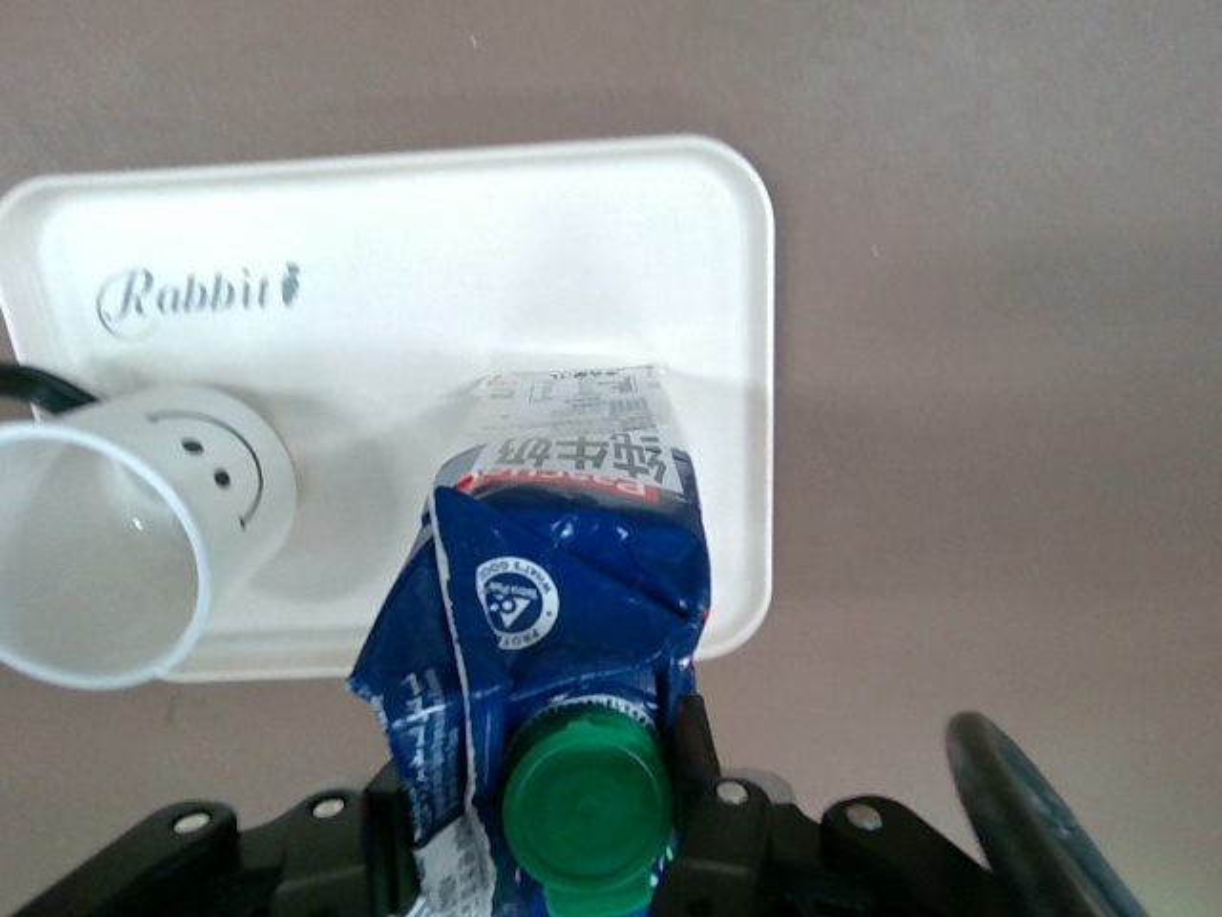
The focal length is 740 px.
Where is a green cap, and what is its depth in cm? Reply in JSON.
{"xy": [587, 793], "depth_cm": 13.0}
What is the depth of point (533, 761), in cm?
13.0
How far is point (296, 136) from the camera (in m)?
0.29
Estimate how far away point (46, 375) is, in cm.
29.6
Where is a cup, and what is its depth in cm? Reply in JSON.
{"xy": [172, 488], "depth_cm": 23.9}
